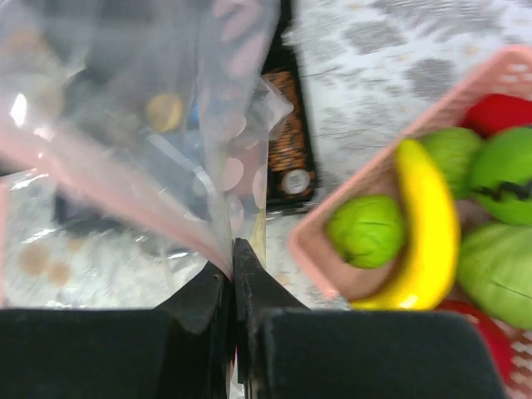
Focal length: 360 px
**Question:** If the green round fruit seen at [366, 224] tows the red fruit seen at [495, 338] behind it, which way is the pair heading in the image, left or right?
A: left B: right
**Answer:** A

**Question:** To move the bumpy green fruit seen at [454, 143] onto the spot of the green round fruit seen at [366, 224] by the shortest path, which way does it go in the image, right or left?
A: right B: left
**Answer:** B

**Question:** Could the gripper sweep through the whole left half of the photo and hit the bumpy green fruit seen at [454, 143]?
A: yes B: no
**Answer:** B

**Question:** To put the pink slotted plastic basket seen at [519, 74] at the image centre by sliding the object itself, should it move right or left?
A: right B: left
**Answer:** B

